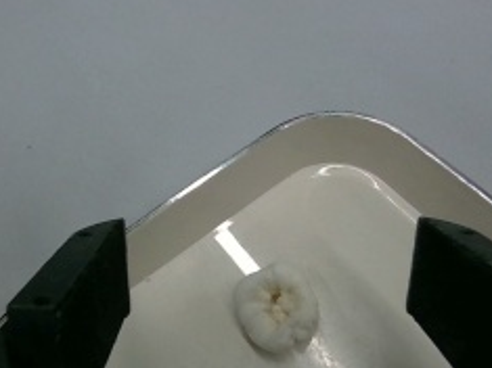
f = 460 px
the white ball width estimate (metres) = 0.020
